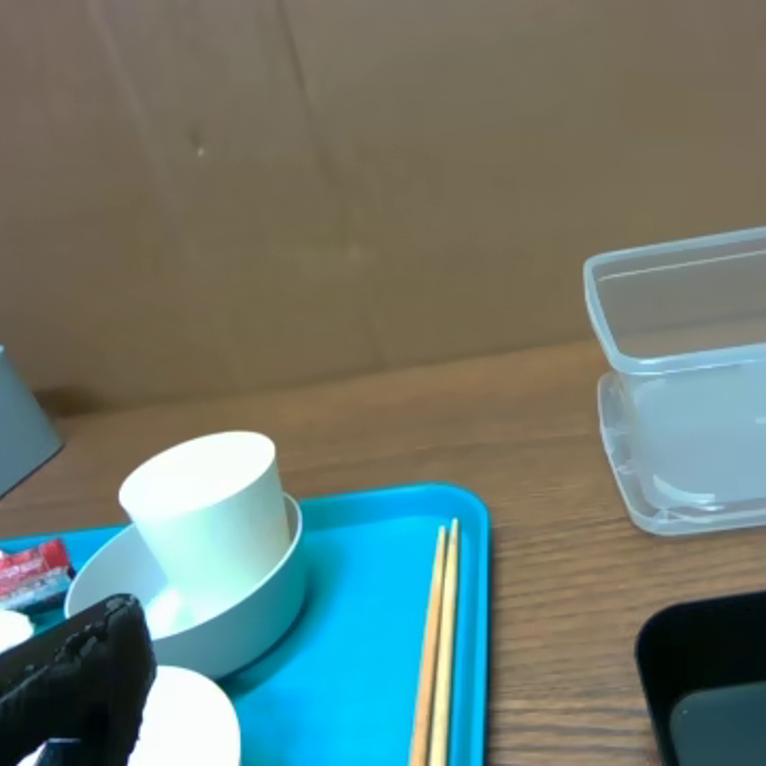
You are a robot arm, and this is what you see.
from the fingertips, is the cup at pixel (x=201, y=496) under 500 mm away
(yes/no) Yes
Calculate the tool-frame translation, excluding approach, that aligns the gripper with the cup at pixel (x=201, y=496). Left by 138 mm and down by 123 mm
